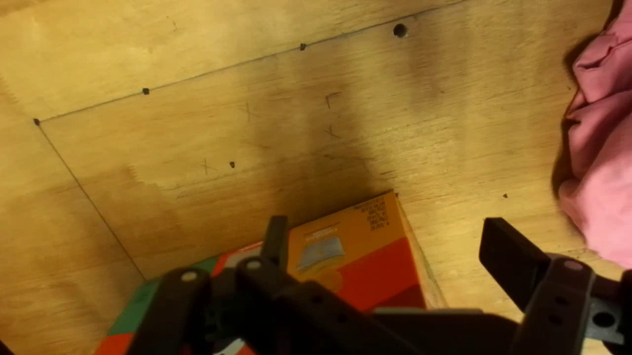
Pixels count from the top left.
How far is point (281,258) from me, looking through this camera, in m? 0.129 m
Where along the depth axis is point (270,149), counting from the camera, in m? 0.301 m
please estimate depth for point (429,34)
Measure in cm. 25.3 cm
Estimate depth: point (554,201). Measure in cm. 31.2 cm
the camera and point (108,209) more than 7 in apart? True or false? true
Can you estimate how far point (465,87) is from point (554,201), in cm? 13.5 cm
